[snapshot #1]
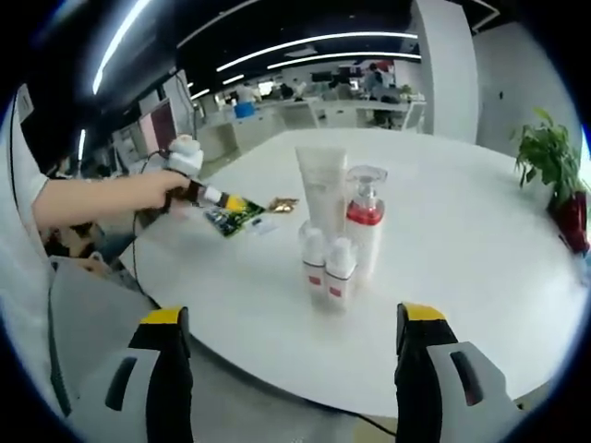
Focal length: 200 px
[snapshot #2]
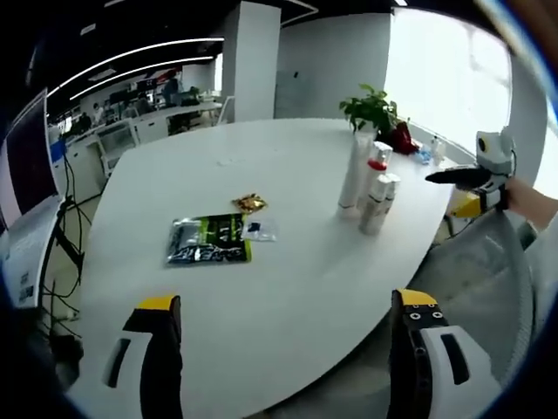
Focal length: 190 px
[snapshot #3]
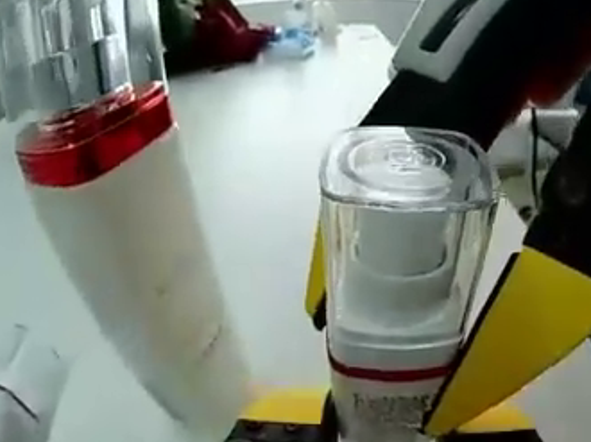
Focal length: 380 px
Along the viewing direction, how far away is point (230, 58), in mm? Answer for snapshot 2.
It's roughly 2058 millimeters from the lens.
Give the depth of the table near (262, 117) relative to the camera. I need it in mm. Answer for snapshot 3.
Roughly 462 millimeters.
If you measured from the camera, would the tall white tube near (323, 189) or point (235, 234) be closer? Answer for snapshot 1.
Closer: the tall white tube near (323, 189)
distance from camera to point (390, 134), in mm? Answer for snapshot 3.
Maybe 67 millimeters.
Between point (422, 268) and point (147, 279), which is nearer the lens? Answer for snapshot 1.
Pretty sure it's point (422, 268).
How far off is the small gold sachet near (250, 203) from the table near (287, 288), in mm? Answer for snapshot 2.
approx 215 millimeters
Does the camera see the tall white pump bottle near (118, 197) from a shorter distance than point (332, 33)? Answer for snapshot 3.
Yes
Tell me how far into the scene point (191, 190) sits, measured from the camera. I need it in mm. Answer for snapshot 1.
Estimated at 332 millimeters.
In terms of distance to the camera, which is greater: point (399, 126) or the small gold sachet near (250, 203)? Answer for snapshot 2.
Point (399, 126) is more distant.
